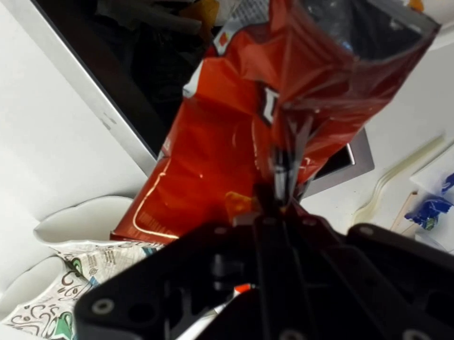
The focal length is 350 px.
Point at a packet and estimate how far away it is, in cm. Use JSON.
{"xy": [309, 62], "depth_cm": 11.9}
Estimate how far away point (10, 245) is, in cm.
35.6
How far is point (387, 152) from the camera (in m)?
0.322
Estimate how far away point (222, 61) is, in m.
0.141
